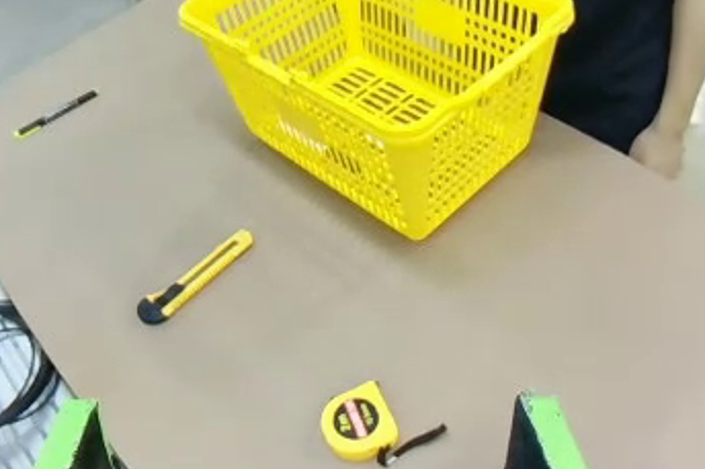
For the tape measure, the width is 5.8 centimetres.
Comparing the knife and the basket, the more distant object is the basket.
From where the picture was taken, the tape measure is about 60.0 centimetres away.
